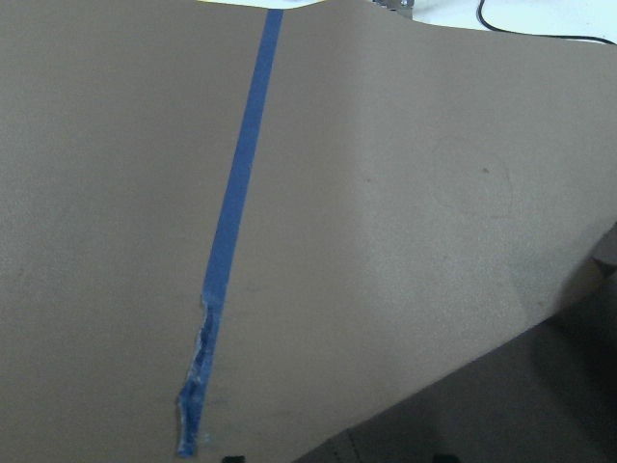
how far is the spot at x=360, y=318 from the spot at x=36, y=290 in real life
Use a full sentence. Answer: distance from the spot at x=36, y=290 to the spot at x=360, y=318 is roughly 13.3 cm
Depth reading at the spot at x=130, y=347? Use a full sentence. Answer: From where the picture was taken, the spot at x=130, y=347 is about 17.3 cm away.
Estimate, in the real 3D scene, the distance from the spot at x=139, y=205 to the spot at x=576, y=128. Use a full sentence. Answer: The spot at x=139, y=205 and the spot at x=576, y=128 are 23.4 cm apart.
distance from camera to the spot at x=36, y=290? Tell me briefly. Answer: The spot at x=36, y=290 is at a depth of 18.3 cm.
From the camera's point of view, which is nearer: the spot at x=139, y=205 or the spot at x=576, y=128? Use a full sentence. Answer: Between the spot at x=139, y=205 and the spot at x=576, y=128, the one that comes first in depth is the spot at x=139, y=205.
If you measured straight from the spot at x=348, y=428 to the spot at x=130, y=347 with a ruler, what would you get? Use a full sentence. Answer: distance from the spot at x=348, y=428 to the spot at x=130, y=347 is roughly 8.8 cm
Which is farther from the spot the photo was taken from, the spot at x=360, y=318 or the spot at x=109, y=81? Use a full sentence. Answer: Between the spot at x=360, y=318 and the spot at x=109, y=81, the greater distance from the camera belongs to the spot at x=109, y=81.
